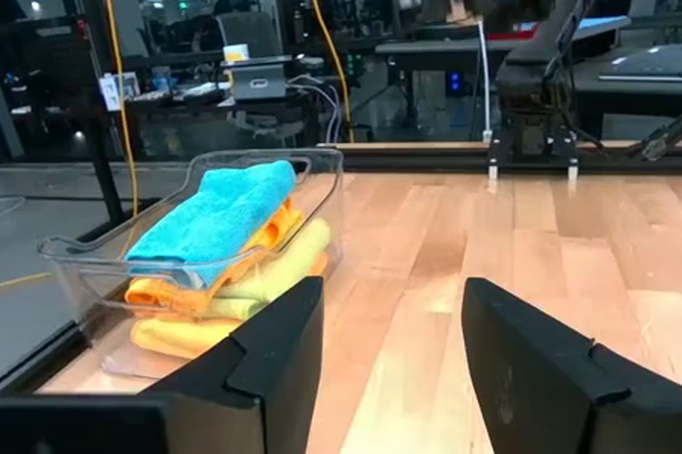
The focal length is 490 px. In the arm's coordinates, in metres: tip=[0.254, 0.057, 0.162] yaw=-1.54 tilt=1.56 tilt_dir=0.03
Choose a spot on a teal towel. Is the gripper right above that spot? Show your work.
Teal towel: pixel (201, 233)
Where the gripper would land: below the image
Offset right in the image ≈ -0.135 m
Offset up in the image ≈ 0.257 m
Image right, in the arm's axes = (cos(yaw), sin(yaw)) = (cos(-1.54), sin(-1.54)) = (0.031, -1.000)
Image up, in the arm's axes = (-sin(yaw), cos(yaw)) = (1.000, 0.031)
Move = offset right * image right + offset up * image up = -0.135 * (0.031, -1.000) + 0.257 * (1.000, 0.031) = (0.253, 0.143) m
Goal = tip + move = (0.254, 0.057) + (0.253, 0.143) = (0.507, 0.200) m
Length of the move = sqrt(0.253^2 + 0.143^2) = 0.291 m
Lined up (within 0.02 m)? 0.291 >= 0.02, so no
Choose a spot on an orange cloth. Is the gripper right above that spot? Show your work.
Orange cloth: pixel (160, 293)
Where the gripper would land: below the image
Offset right in the image ≈ -0.163 m
Offset up in the image ≈ 0.227 m
Image right, in the arm's axes = (cos(yaw), sin(yaw)) = (cos(-1.54), sin(-1.54)) = (0.031, -1.000)
Image up, in the arm's axes = (-sin(yaw), cos(yaw)) = (1.000, 0.031)
Move = offset right * image right + offset up * image up = -0.163 * (0.031, -1.000) + 0.227 * (1.000, 0.031) = (0.222, 0.170) m
Goal = tip + move = (0.254, 0.057) + (0.222, 0.170) = (0.476, 0.227) m
Length of the move = sqrt(0.222^2 + 0.170^2) = 0.280 m
Lined up (within 0.02 m)? 0.280 >= 0.02, so no
